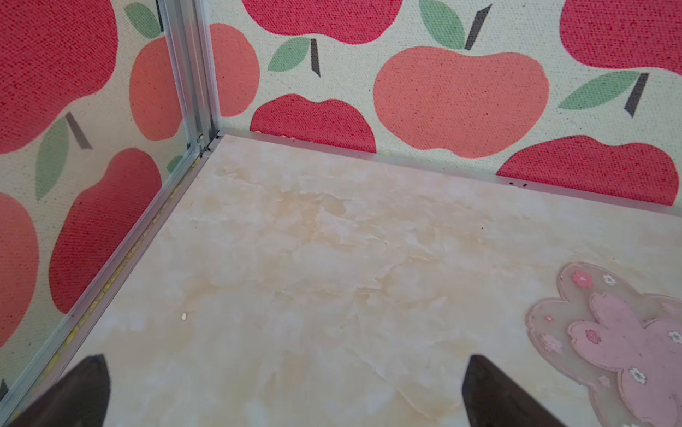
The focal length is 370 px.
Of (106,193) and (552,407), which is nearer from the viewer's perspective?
(552,407)

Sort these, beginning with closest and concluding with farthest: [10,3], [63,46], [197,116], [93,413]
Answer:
[93,413], [10,3], [63,46], [197,116]

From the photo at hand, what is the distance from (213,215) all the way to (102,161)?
0.411 feet

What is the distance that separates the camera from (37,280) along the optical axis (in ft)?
0.975

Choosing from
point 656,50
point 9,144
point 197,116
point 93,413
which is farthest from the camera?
point 197,116

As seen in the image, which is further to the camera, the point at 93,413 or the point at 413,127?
the point at 413,127

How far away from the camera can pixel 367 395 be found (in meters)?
0.291

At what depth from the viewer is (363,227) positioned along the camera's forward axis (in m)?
0.398

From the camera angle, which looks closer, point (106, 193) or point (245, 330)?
point (245, 330)

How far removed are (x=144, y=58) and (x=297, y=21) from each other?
0.183 m

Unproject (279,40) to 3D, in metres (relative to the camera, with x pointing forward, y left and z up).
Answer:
(0.428, 0.076, 0.200)

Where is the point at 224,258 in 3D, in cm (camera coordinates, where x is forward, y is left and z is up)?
(35.3, 11.5, -4.0)

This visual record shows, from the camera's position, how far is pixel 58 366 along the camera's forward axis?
296 mm

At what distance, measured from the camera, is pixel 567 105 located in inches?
17.03

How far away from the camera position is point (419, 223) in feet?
1.341

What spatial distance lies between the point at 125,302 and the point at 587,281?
0.415 meters

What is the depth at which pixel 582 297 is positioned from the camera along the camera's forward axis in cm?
36.8

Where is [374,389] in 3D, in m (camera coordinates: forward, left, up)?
(0.295, -0.022, -0.119)

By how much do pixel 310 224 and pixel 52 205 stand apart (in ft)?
0.803

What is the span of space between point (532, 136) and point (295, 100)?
288mm

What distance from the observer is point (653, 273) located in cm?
39.5

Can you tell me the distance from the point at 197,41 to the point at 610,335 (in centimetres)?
49.5

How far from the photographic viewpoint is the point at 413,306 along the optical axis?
34.3 cm
